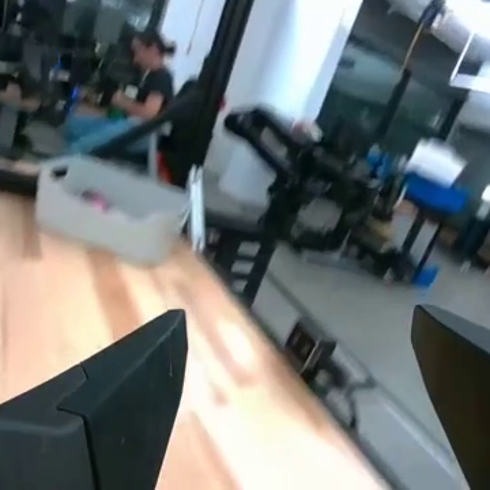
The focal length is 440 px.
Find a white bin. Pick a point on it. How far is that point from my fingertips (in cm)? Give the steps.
Where the fingertips would meet: pixel (299, 326), depth ~ 11.0 cm
White bin: pixel (135, 229), depth ~ 55.4 cm
Forward = object depth - fingertip depth = 55.4 - 11.0 = 44.4 cm
Right of the fingertips ~ -16.5 cm
Down from the fingertips ~ -4.4 cm
Distance = sqrt(forward**2 + right**2 + down**2) = sqrt(44.4**2 + (-16.5)**2 + (-4.4)**2) = 47.6 cm
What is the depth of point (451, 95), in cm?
461.8
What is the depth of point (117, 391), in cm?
6.7
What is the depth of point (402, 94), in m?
4.584
